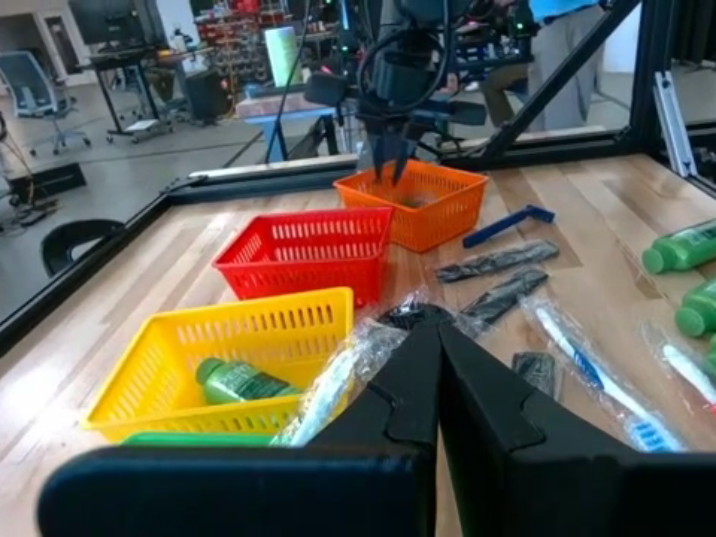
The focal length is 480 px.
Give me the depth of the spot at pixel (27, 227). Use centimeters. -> 367.6
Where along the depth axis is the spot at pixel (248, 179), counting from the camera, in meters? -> 0.831
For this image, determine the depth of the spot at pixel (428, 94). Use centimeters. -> 44.1
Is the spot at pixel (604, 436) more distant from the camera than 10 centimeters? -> no
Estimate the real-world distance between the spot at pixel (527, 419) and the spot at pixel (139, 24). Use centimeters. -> 536.2
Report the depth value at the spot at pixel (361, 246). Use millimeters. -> 511
